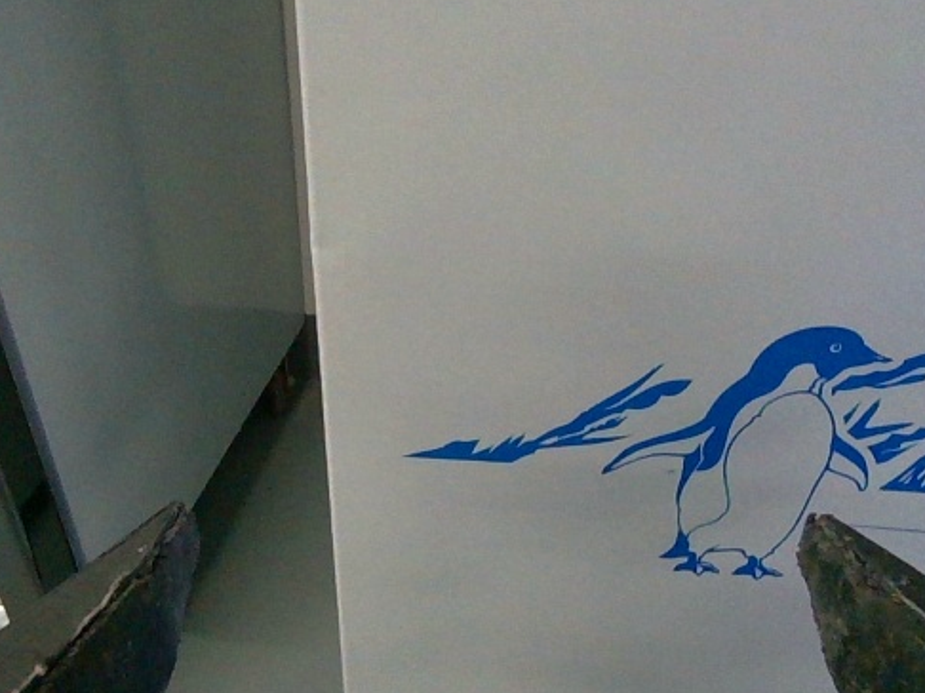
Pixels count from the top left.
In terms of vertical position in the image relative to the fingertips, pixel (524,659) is further down.
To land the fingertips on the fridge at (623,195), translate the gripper 5.0 cm right, 0.2 cm up and 15.0 cm forward.
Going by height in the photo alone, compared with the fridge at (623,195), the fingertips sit lower.
